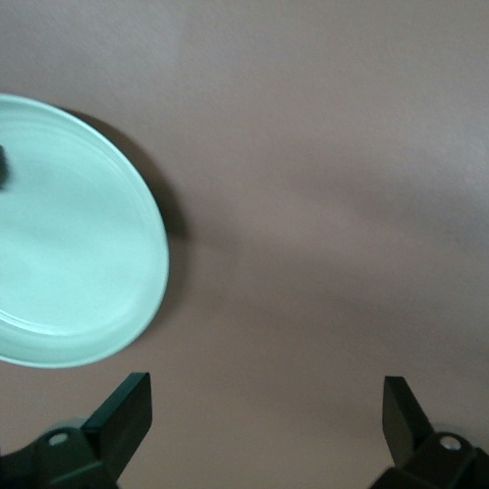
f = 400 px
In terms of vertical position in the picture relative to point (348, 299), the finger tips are further down.
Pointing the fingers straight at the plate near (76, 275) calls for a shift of 15.7 cm left and 2.9 cm up.
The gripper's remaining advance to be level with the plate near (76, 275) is 14.3 cm.
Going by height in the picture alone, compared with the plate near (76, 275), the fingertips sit lower.
